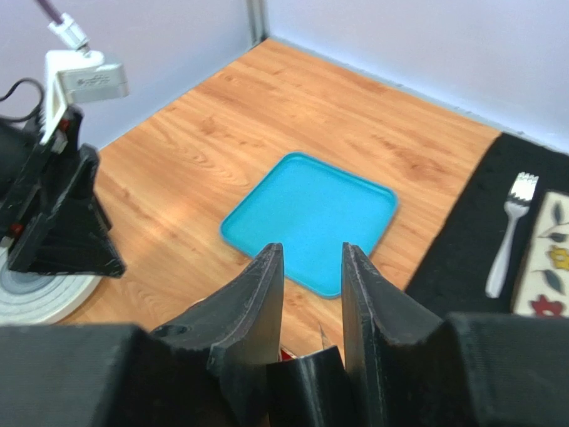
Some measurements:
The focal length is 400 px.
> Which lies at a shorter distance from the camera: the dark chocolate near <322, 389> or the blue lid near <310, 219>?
dark chocolate
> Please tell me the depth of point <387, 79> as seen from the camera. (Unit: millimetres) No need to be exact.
741
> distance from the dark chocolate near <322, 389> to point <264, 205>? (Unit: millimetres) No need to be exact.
467
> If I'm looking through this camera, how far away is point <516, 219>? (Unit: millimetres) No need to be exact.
510
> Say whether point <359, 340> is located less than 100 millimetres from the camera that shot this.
Yep
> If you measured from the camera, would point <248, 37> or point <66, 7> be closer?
point <66, 7>
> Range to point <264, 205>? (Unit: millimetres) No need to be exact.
564
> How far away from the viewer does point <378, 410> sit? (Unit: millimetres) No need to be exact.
63
